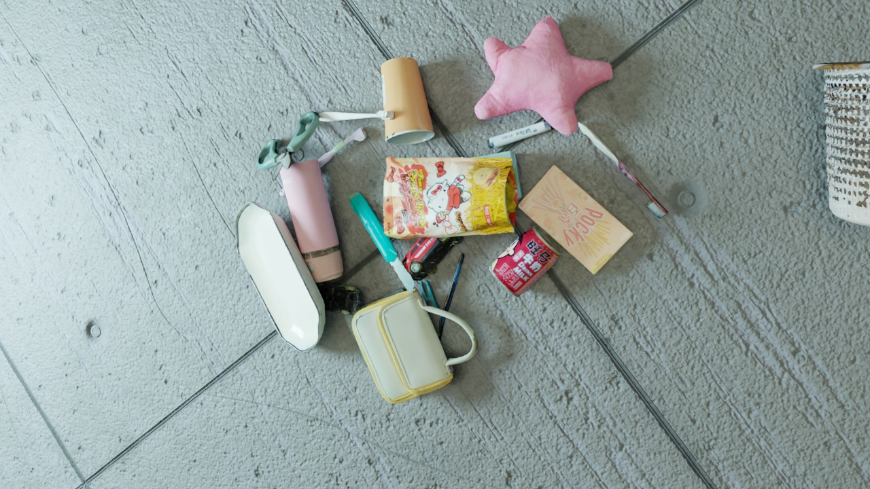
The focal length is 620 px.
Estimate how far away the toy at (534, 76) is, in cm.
91.9
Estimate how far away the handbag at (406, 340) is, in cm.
98.8
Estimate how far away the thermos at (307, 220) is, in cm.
103.8
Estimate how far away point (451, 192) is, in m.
0.89
